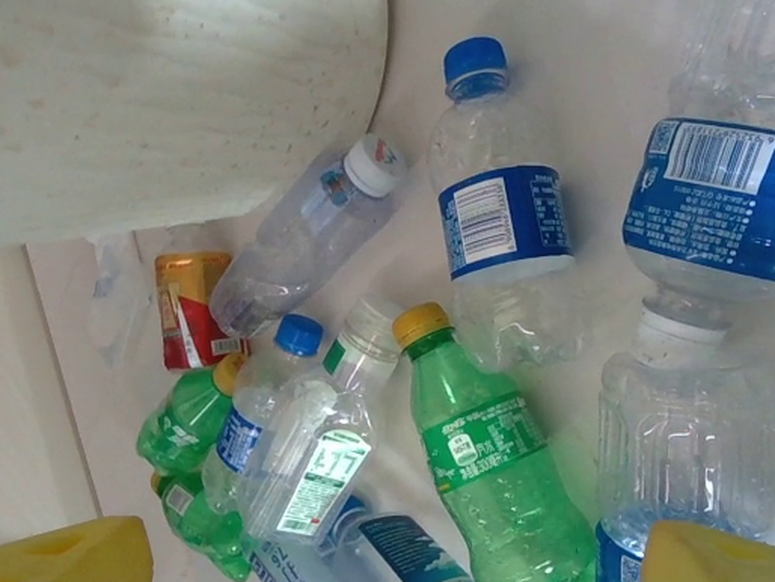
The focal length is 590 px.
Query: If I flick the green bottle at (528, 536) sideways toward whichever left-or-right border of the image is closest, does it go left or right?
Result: right
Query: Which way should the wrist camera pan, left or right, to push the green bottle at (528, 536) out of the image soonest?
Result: left
